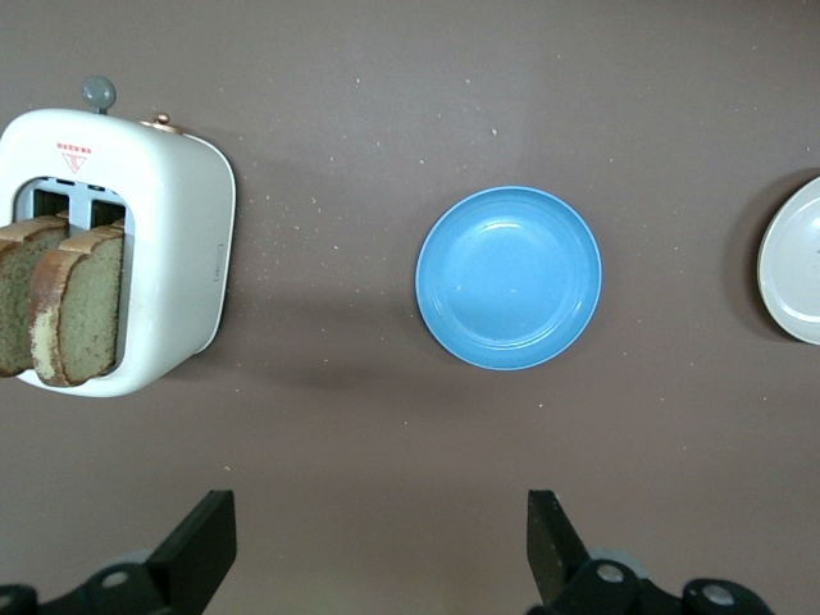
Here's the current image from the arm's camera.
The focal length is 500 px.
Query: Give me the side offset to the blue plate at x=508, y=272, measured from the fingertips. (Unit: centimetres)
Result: 11.2 centimetres right
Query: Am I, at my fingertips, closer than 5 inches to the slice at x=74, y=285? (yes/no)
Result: No
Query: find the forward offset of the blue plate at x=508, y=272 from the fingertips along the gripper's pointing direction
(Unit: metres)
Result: 0.386 metres
